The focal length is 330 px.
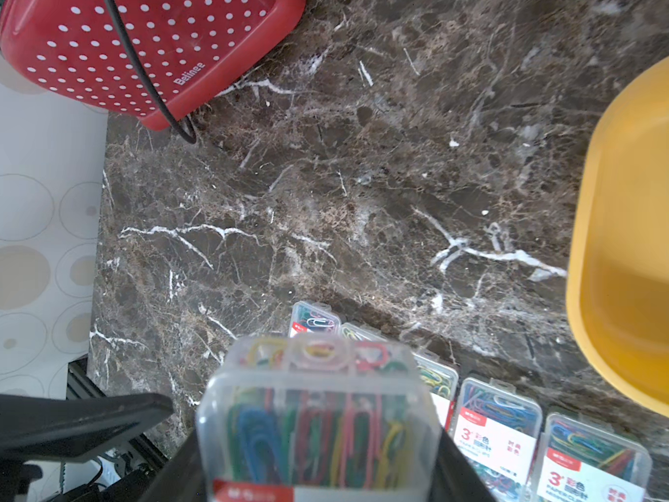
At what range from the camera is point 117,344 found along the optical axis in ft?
1.800

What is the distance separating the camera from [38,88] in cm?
49.8

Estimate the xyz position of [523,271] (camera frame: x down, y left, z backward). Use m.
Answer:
(0.014, -0.138, -0.252)

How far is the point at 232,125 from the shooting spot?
390 mm

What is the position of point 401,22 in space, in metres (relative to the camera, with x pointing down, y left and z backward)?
(-0.186, -0.058, -0.284)

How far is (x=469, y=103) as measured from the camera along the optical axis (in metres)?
0.262

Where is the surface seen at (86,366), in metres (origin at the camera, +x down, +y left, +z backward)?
(0.211, 0.492, -0.636)

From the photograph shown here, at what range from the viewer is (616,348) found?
202 mm

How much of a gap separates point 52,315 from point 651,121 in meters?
0.837

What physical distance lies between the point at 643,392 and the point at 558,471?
91 millimetres

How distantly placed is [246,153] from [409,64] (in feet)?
0.654

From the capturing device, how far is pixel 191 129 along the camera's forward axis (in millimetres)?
413

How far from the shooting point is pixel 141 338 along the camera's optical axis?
1.676 ft

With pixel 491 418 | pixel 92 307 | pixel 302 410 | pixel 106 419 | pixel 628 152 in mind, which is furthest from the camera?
pixel 92 307

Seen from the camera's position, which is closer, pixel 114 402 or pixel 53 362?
pixel 114 402

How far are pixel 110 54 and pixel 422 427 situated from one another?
37.9cm

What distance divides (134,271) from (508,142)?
20.88 inches

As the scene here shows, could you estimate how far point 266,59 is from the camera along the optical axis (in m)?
0.359

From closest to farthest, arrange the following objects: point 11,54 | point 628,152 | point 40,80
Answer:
point 628,152 < point 11,54 < point 40,80

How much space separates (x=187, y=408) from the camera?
45.8 cm

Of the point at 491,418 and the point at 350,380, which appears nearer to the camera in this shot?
the point at 350,380

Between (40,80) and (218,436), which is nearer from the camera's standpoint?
(218,436)

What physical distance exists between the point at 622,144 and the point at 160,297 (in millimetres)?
526
